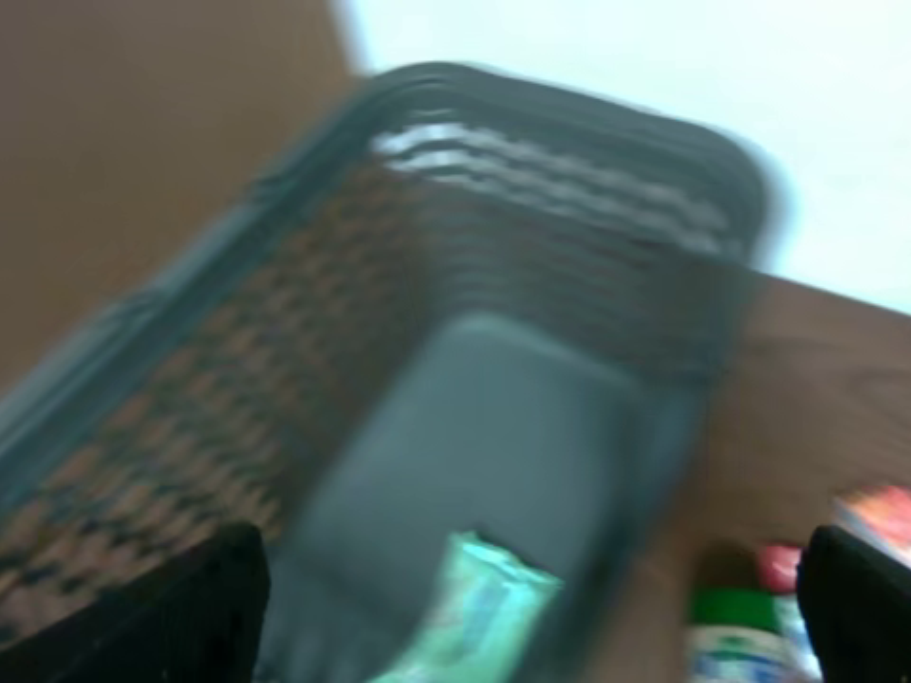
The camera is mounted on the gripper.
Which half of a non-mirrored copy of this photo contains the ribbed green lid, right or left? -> right
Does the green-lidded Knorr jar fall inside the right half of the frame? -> yes
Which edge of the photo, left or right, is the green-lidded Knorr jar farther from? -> left
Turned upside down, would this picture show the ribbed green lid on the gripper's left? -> yes
